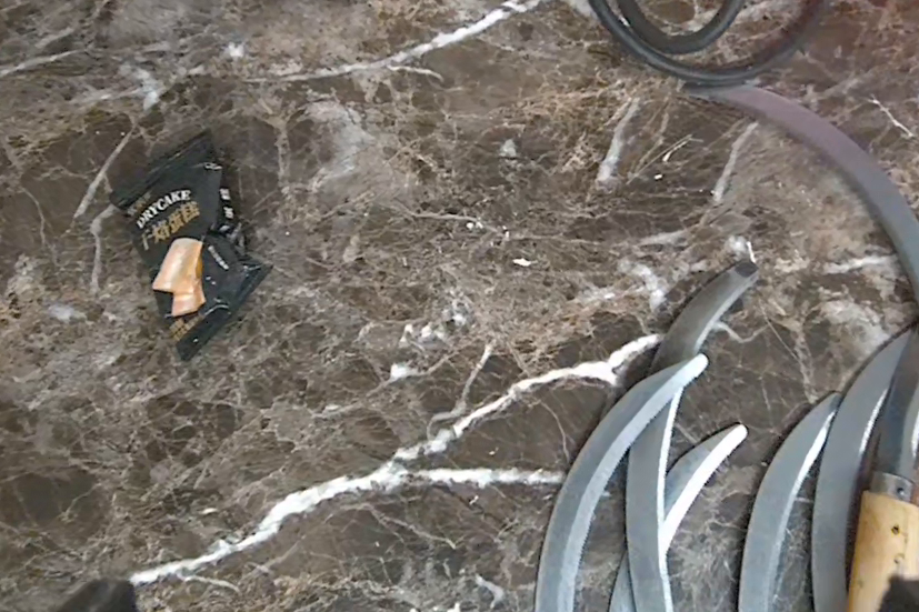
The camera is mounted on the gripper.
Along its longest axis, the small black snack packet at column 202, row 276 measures 8cm.
